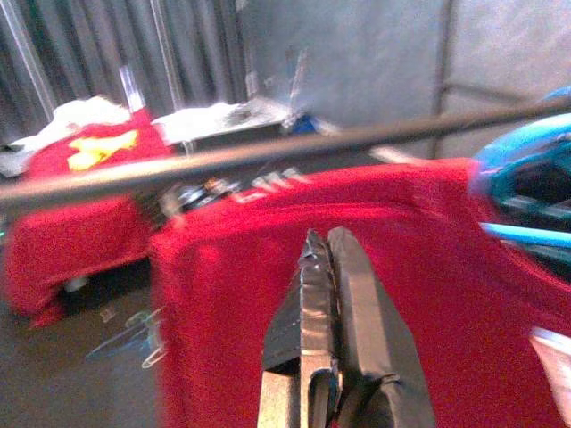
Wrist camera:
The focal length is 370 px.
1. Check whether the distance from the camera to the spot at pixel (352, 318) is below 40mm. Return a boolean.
False
